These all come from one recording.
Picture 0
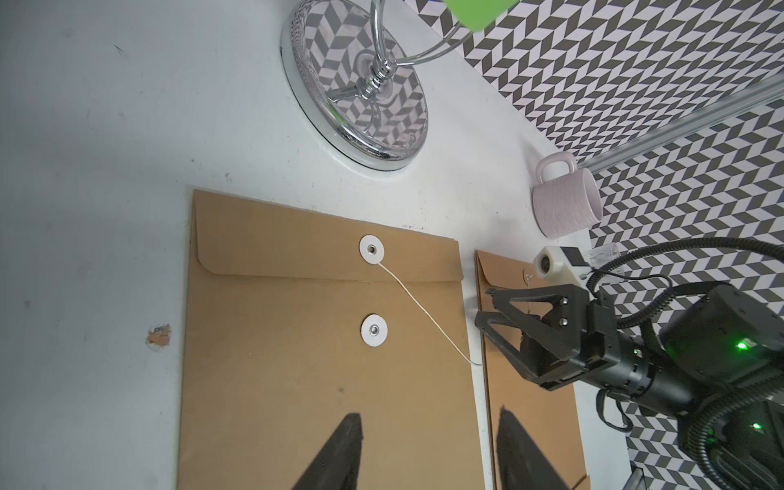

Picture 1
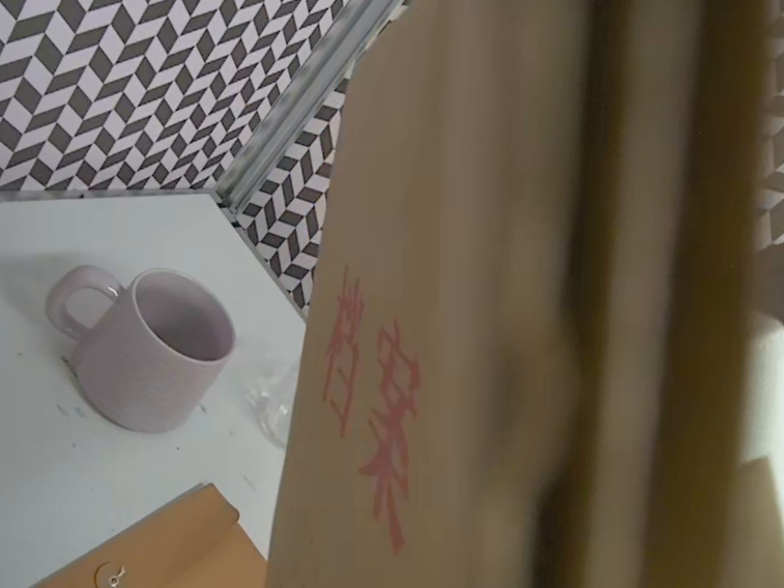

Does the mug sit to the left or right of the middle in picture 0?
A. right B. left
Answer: A
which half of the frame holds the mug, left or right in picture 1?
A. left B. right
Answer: A
